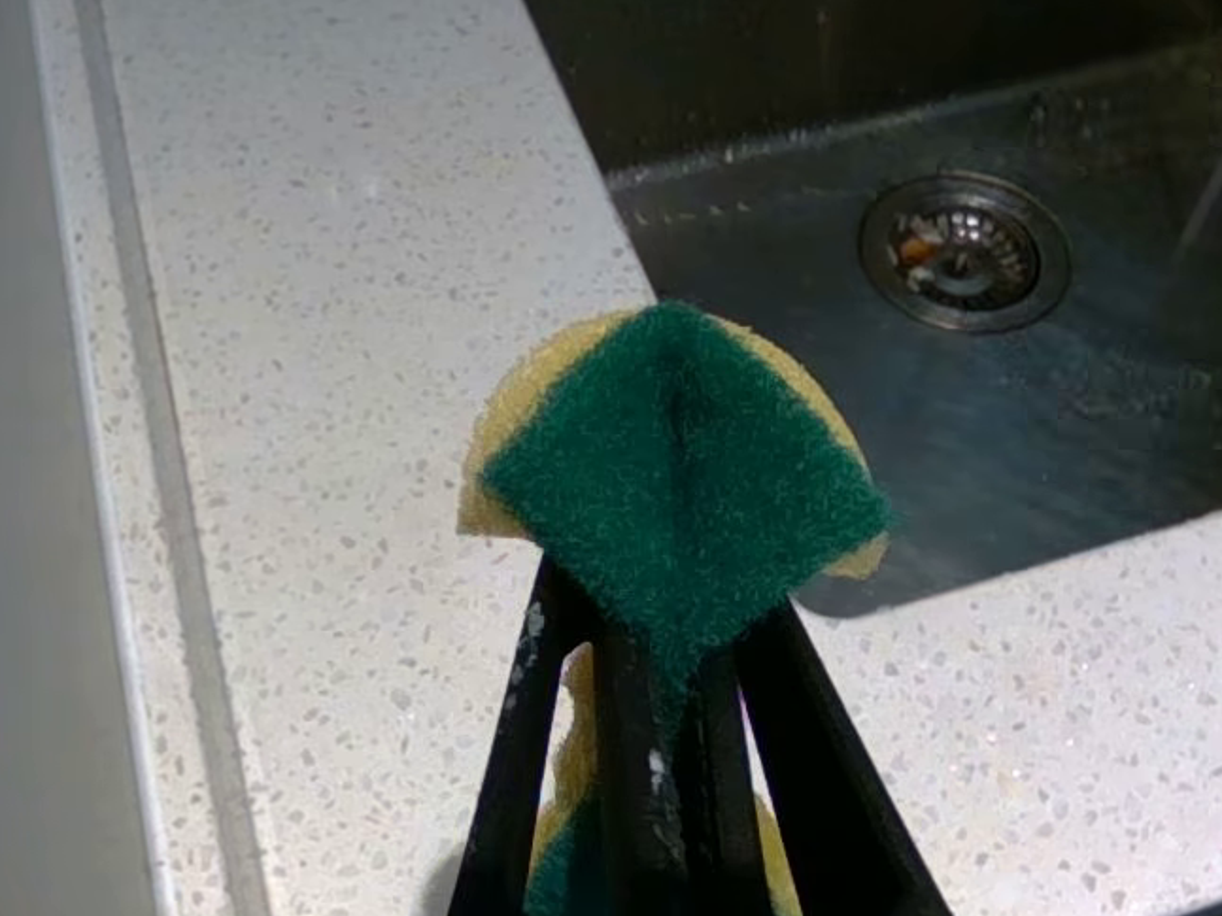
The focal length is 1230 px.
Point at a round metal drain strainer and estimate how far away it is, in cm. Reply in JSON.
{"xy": [967, 261], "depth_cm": 69.6}
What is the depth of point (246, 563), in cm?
34.7
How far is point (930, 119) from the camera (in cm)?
73.7
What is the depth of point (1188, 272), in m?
0.691
